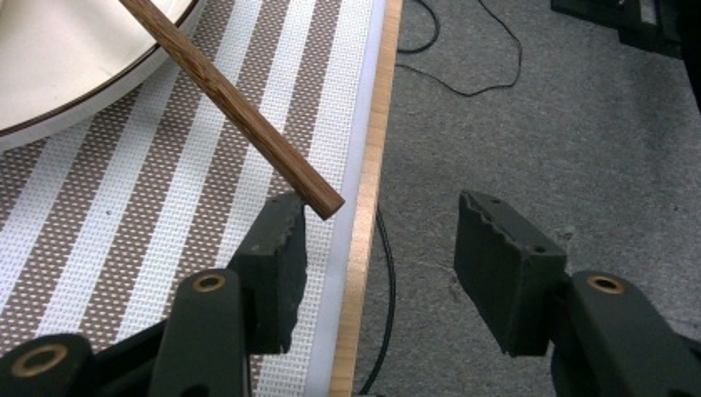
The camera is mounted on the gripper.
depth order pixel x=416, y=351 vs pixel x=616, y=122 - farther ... pixel x=616, y=122
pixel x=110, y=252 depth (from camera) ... 0.12 metres
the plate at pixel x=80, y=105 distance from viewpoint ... 0.10 metres
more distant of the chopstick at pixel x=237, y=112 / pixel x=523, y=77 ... pixel x=523, y=77
